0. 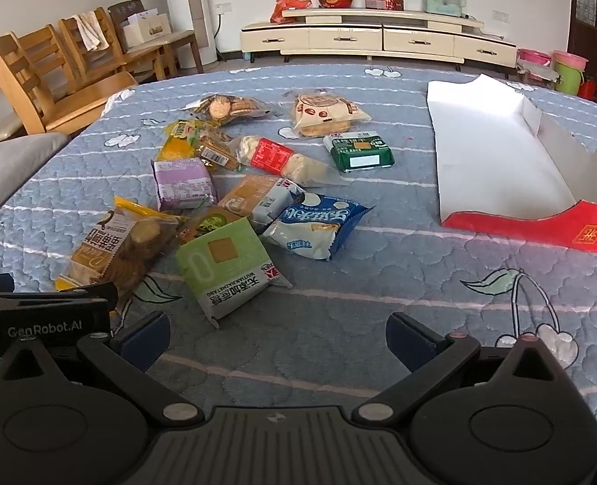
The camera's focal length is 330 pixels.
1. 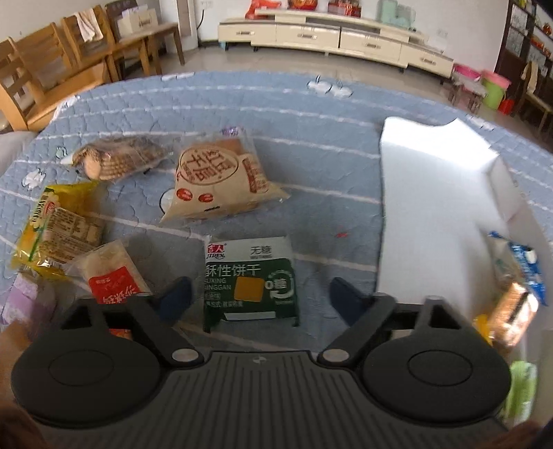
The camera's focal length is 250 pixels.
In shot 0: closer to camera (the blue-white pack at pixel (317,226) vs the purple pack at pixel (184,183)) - The blue-white pack.
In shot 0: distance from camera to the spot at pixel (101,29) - 159 cm.
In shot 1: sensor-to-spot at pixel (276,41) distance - 193 cm.
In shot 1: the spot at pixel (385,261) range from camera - 17 cm.
